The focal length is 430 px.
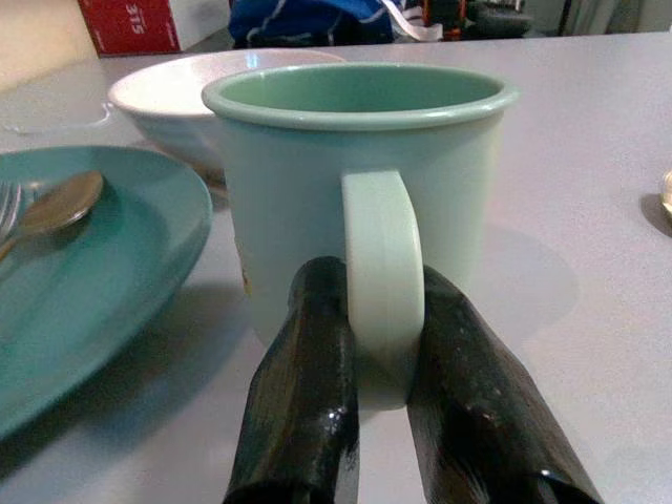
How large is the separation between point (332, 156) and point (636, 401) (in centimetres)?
12.8

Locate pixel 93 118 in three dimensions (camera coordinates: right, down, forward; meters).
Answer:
(-0.222, -0.117, 0.387)

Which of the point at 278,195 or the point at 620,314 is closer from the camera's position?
the point at 278,195

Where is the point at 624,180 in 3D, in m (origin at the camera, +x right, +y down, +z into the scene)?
(0.173, -0.040, 0.255)

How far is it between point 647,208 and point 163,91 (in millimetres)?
303

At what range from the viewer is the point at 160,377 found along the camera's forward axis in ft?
0.477

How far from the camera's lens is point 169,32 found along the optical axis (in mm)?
662

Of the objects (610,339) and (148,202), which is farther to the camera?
(148,202)

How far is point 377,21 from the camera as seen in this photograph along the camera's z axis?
671mm

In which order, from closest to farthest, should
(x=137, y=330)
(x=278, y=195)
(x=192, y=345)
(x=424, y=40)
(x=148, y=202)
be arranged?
(x=278, y=195), (x=137, y=330), (x=192, y=345), (x=148, y=202), (x=424, y=40)

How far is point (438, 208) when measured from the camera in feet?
0.347

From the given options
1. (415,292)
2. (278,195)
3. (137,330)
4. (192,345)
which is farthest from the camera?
(192,345)

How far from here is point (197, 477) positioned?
4.67 inches

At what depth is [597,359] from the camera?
5.92 inches

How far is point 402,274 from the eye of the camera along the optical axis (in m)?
0.067

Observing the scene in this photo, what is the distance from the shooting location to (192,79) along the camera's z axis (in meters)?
0.311

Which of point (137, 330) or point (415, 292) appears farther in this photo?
point (137, 330)

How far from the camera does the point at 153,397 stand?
0.457ft

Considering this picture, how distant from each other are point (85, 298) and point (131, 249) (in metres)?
0.030

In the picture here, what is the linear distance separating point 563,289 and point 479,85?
96mm

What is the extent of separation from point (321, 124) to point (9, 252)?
190 millimetres

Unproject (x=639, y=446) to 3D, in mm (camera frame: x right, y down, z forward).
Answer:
(89, 59, 124)
